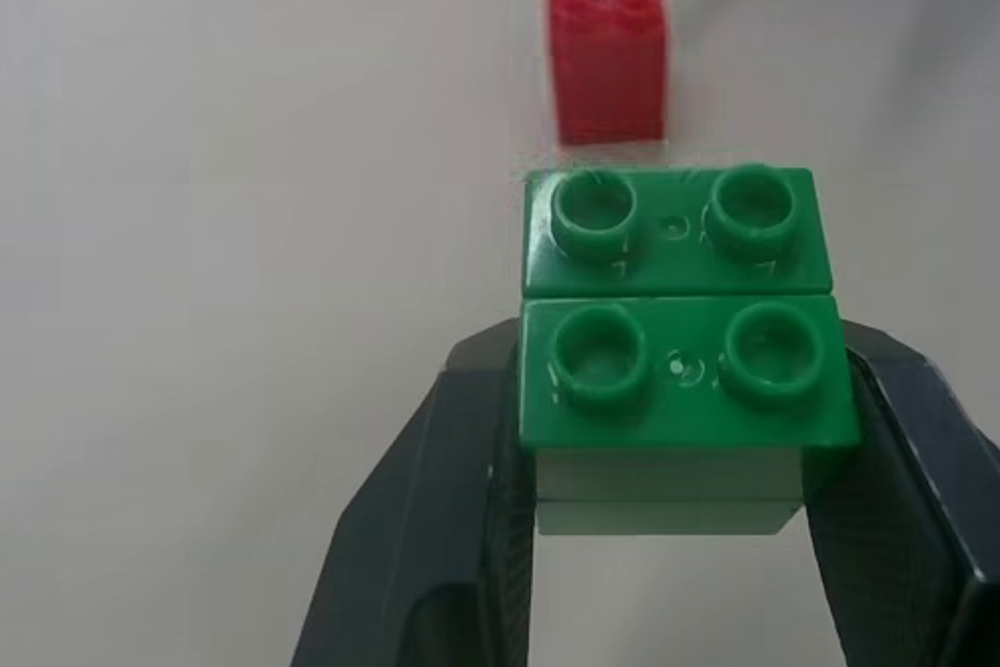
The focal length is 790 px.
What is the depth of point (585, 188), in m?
0.085
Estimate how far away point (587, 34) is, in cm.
20.5
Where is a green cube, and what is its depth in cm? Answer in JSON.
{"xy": [685, 360], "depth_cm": 7.6}
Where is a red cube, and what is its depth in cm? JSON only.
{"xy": [609, 52], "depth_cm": 20.7}
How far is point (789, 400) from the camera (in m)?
0.072
